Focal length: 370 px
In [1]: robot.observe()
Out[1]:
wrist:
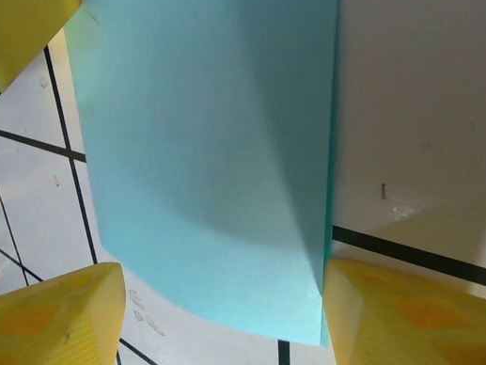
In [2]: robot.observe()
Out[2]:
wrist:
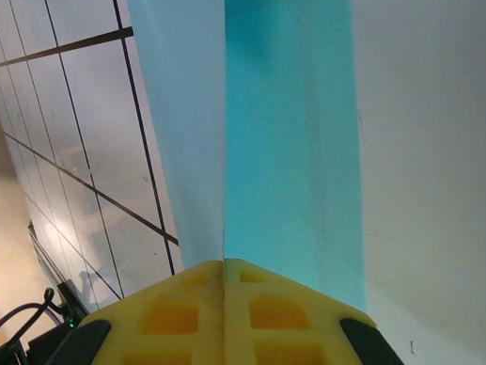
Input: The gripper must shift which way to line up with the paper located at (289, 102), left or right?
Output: right
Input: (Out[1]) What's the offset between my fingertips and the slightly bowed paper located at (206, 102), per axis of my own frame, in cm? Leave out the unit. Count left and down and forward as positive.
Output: [+0, -4, +3]
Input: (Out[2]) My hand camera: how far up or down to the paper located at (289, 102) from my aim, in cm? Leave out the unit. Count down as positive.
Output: -4
